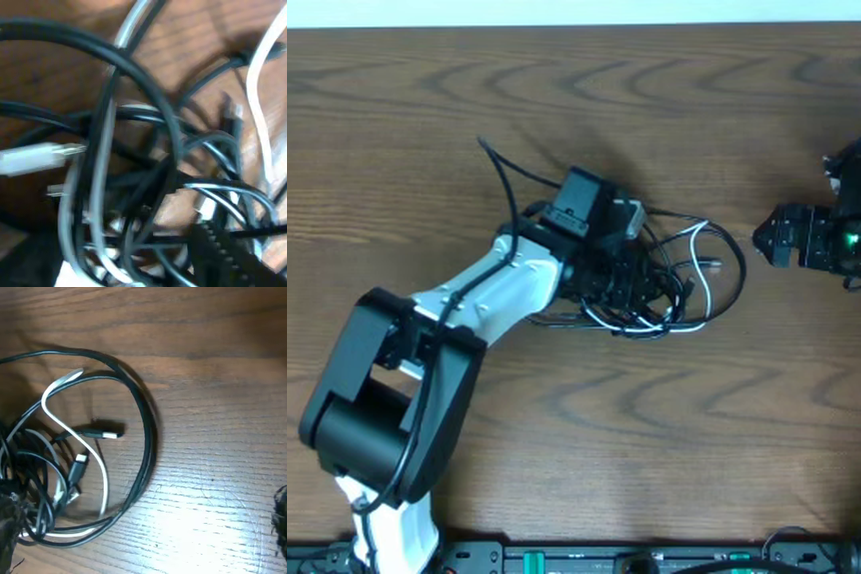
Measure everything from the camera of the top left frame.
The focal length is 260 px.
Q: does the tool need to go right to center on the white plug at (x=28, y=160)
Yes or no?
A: no
